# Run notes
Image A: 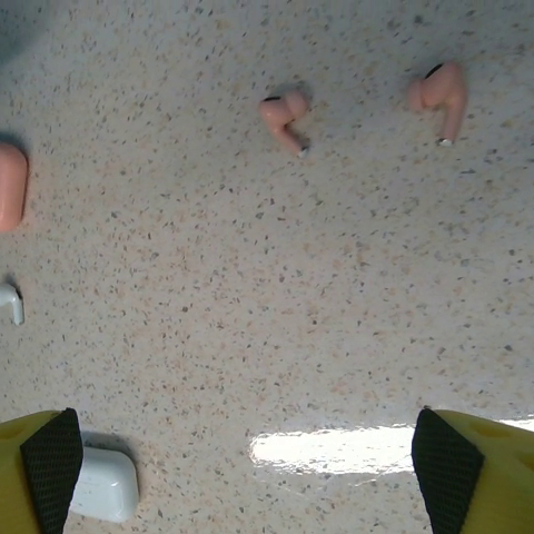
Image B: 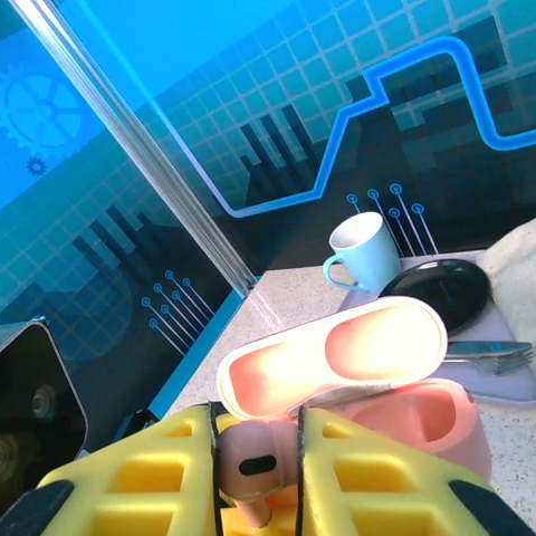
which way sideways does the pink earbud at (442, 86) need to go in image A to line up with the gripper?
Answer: left
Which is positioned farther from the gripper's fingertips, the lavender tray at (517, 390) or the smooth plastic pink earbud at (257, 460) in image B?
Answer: lavender tray
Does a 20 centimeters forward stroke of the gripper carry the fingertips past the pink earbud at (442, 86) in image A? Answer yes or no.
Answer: Yes.
